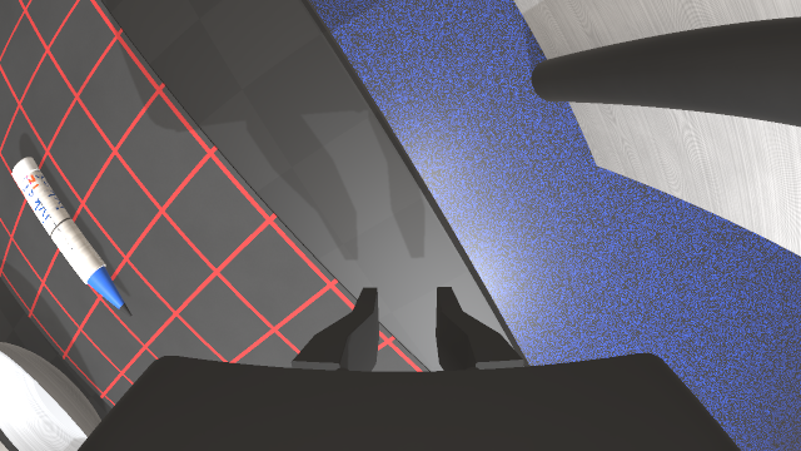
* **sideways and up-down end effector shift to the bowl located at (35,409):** left by 335 mm and down by 141 mm
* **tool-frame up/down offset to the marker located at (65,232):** up by 32 mm
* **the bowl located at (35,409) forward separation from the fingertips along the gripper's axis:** 11 mm
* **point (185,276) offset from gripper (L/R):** left by 114 mm
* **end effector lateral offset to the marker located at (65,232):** left by 186 mm
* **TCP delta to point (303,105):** left by 44 mm, up by 84 mm and forward by 21 mm
